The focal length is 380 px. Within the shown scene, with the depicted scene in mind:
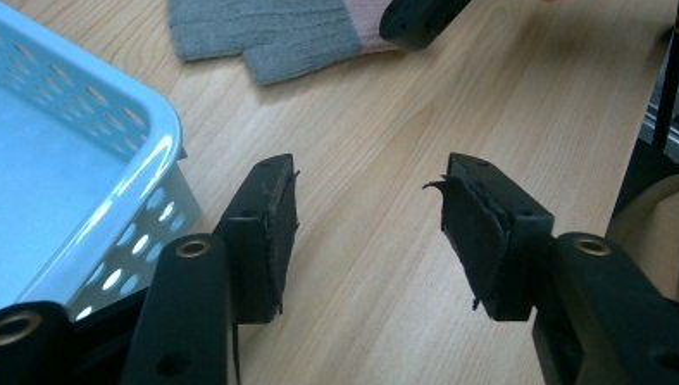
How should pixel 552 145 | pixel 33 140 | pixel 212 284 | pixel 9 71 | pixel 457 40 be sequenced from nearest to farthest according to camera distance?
1. pixel 212 284
2. pixel 9 71
3. pixel 33 140
4. pixel 552 145
5. pixel 457 40

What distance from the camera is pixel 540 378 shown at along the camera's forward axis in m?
0.175

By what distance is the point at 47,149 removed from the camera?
18.7 centimetres

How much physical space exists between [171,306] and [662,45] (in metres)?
0.364

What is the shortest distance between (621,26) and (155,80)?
0.326m

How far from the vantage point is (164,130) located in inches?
4.29

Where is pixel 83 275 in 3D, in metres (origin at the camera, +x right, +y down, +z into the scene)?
(-0.063, 0.020, 0.093)

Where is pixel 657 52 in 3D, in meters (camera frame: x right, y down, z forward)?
(0.234, -0.103, 0.269)

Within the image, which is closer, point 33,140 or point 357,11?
point 33,140

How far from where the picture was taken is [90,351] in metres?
0.066

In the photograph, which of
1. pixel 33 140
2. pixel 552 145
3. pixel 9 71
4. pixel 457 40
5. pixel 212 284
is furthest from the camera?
pixel 457 40

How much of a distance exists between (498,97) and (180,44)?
19.5 centimetres

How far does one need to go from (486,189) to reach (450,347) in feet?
0.382

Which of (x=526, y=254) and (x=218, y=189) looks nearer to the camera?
(x=526, y=254)

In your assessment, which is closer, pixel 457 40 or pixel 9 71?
pixel 9 71

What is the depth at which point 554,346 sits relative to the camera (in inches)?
2.76

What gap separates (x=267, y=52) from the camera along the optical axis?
216 millimetres

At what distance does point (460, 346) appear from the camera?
6.96 inches

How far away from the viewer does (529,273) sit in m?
0.079

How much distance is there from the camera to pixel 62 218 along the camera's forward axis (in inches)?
6.92

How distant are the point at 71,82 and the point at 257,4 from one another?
0.132 m

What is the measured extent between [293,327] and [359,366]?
34mm

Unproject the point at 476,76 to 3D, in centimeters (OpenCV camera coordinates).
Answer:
(8.8, -7.4, 23.9)
